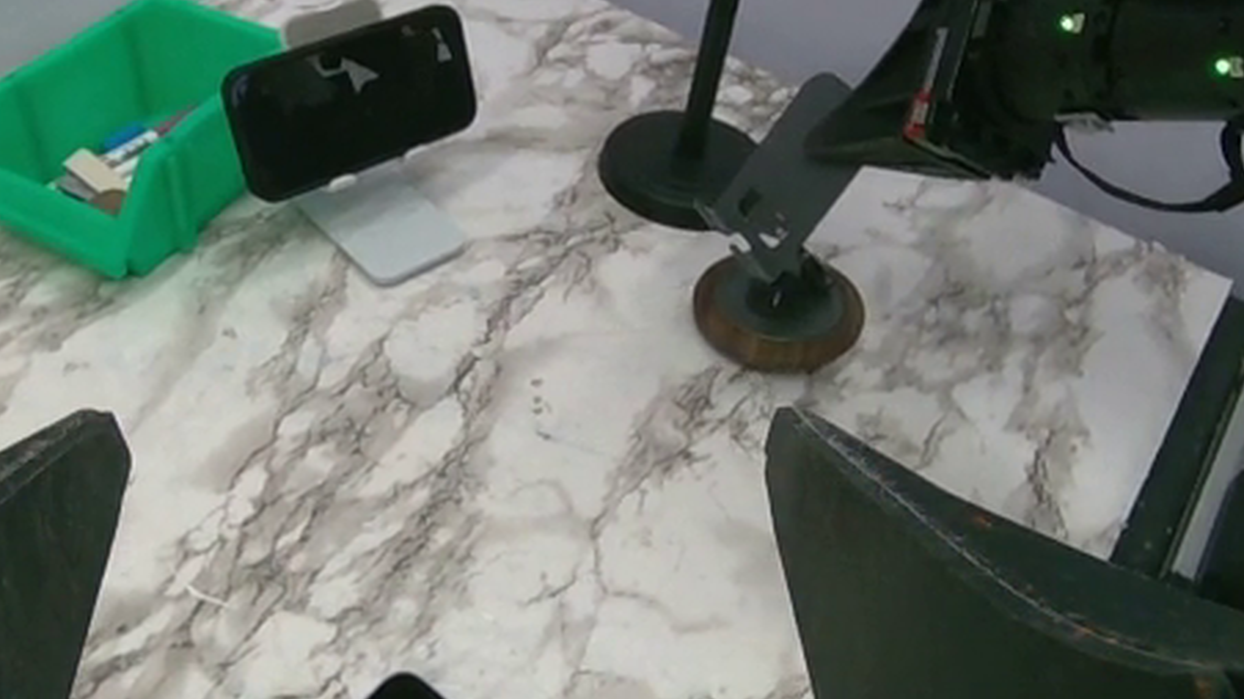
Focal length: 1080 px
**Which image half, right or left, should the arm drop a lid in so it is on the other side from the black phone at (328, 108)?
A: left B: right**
B

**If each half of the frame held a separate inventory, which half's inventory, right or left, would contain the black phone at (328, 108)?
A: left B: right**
A

